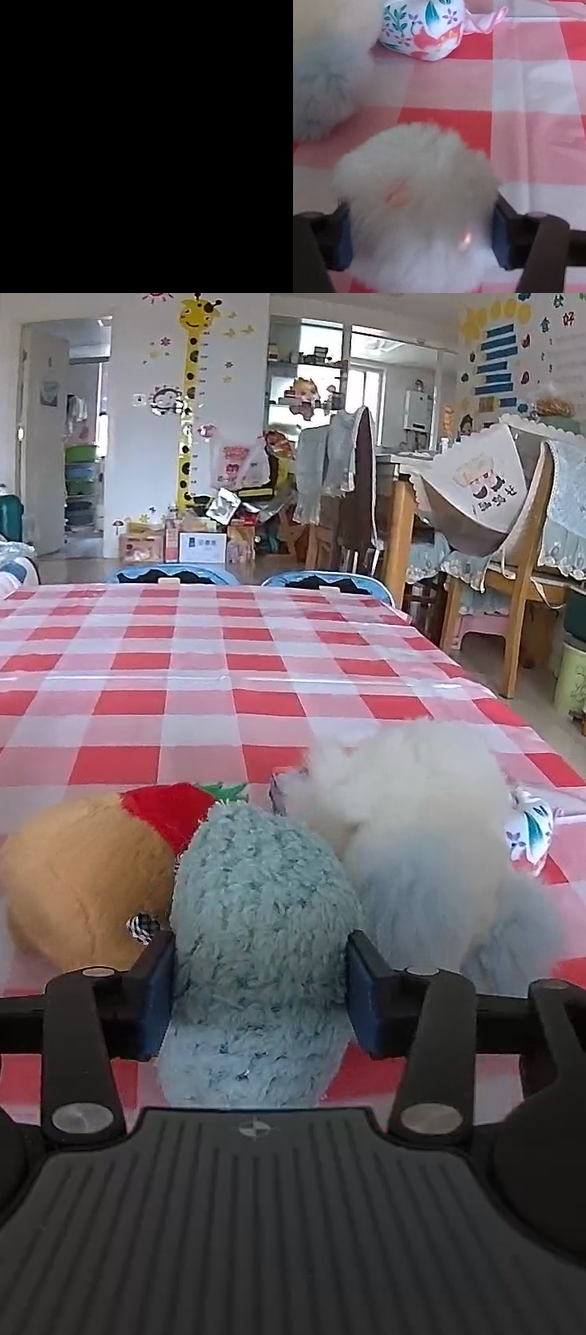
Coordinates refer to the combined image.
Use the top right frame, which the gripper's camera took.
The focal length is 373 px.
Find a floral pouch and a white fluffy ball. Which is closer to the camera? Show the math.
Floral pouch: at (424, 29), depth: about 22.2 cm
White fluffy ball: at (417, 211), depth: about 9.7 cm
Depths: 9.7 < 22.2
Answer: white fluffy ball
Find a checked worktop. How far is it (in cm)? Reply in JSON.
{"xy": [528, 81], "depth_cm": 21.9}
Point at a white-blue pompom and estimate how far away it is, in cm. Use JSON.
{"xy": [310, 52], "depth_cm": 17.3}
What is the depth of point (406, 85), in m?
0.23
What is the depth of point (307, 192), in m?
0.17
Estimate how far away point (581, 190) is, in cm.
15.9
